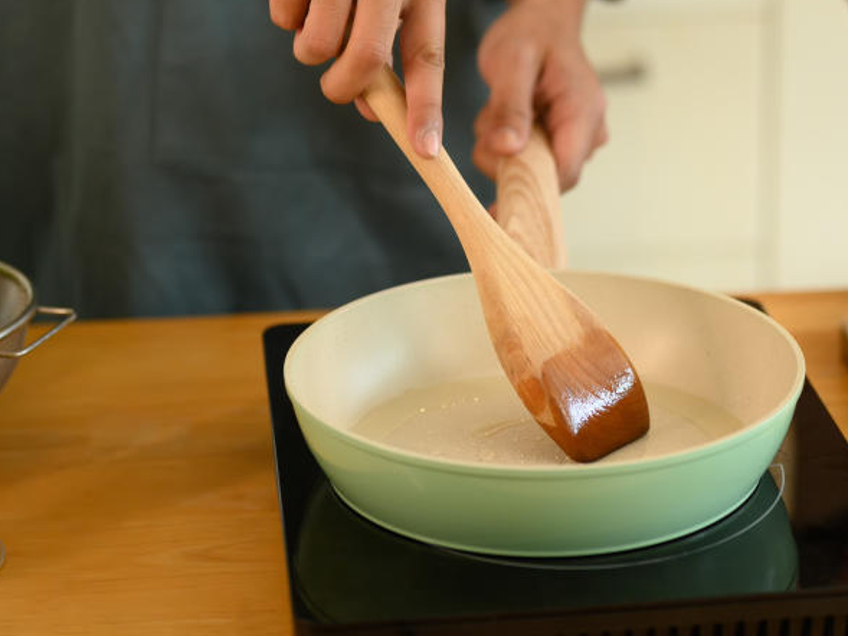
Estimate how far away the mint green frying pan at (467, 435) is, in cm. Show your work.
Edge pixels: (282, 380), (804, 380)
Real span ~ 27.7 cm
Span in the image = 804 - 282 = 522 px
Focal length ~ 1640 px
Distance = focal length * real span / span in the image = 1640 * 27.7 / 522 = 87.0 cm
